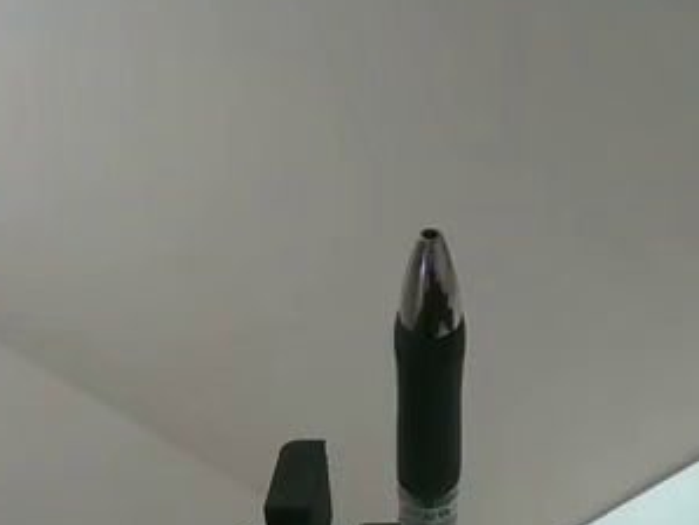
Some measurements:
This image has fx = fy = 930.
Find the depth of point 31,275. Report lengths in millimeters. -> 814 millimeters
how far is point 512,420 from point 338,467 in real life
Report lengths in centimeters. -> 22.9 centimeters
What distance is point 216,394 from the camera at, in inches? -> 32.5 inches
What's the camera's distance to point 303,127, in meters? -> 0.511 meters
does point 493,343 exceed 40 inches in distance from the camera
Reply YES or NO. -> NO
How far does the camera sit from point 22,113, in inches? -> 24.9 inches
